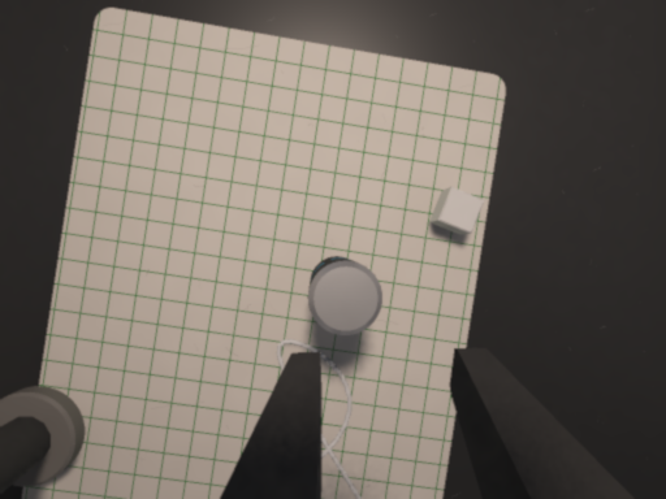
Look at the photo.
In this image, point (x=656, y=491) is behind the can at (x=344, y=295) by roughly 15.0 cm.
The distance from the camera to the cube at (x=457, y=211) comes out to 40.6 cm.
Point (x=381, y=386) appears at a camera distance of 43.9 cm.
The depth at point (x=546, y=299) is 44.6 cm.
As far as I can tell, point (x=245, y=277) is 43.3 cm from the camera.
